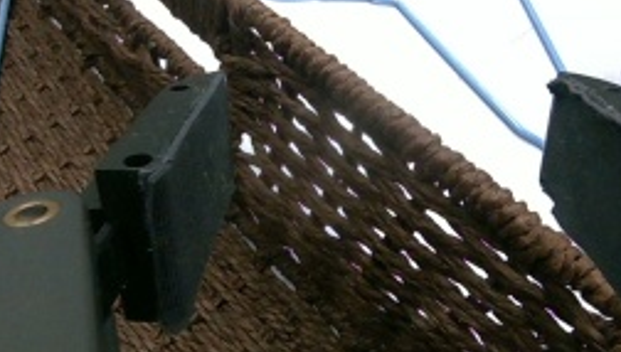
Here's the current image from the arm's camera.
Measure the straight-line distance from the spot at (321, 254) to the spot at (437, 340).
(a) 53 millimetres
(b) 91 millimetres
(a) 53 millimetres
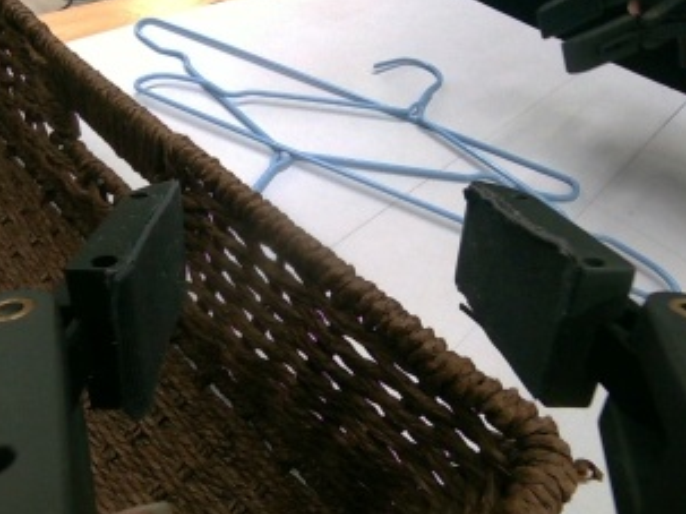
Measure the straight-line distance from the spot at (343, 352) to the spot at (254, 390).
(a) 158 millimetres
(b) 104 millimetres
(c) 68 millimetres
(c) 68 millimetres
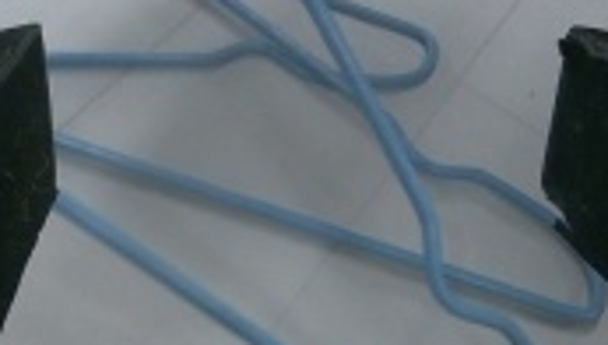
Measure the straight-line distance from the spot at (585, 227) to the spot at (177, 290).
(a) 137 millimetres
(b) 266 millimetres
(a) 137 millimetres
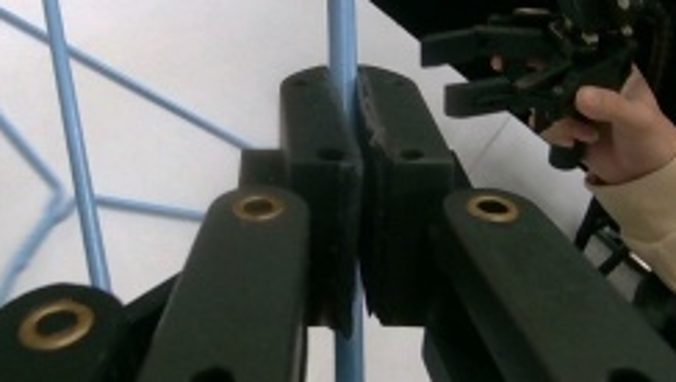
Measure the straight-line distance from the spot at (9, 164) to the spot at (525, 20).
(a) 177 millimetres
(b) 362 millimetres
(b) 362 millimetres
